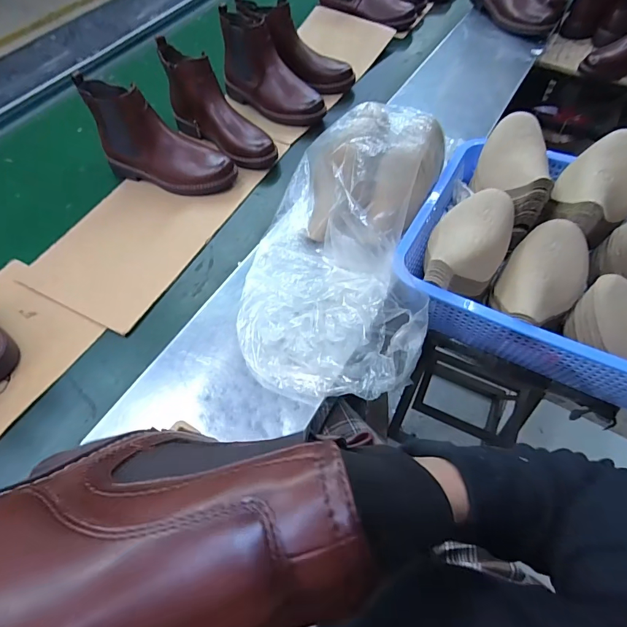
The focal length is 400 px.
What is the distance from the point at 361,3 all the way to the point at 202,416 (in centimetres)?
111.7

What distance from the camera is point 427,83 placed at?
0.925m

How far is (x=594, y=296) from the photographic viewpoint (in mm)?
513

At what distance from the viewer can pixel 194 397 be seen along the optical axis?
522mm

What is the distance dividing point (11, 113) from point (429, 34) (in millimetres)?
1074

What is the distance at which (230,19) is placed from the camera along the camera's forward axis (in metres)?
0.816

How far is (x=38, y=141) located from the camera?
861 mm

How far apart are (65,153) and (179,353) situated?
0.609m

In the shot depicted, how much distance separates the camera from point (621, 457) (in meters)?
1.112

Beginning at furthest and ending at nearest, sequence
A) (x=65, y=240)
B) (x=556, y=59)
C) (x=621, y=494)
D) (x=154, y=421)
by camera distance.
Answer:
1. (x=556, y=59)
2. (x=65, y=240)
3. (x=154, y=421)
4. (x=621, y=494)

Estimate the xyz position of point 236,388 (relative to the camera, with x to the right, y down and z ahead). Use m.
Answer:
(-0.103, 0.101, 0.531)

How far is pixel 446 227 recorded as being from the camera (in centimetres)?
58.3

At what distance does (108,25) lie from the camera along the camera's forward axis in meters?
1.097

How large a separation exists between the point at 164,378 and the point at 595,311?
0.571 meters

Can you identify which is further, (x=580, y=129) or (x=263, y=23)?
(x=580, y=129)

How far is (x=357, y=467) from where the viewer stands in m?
0.215

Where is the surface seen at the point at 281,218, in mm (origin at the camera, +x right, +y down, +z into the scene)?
(-52, -156, 653)

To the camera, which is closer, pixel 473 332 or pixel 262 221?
pixel 473 332

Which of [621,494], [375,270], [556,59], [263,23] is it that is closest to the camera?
[621,494]

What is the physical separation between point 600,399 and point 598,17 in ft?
3.459

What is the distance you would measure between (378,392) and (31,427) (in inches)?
18.33

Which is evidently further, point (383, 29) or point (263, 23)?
point (383, 29)

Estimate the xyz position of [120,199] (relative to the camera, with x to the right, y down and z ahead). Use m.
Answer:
(-0.370, -0.219, 0.759)
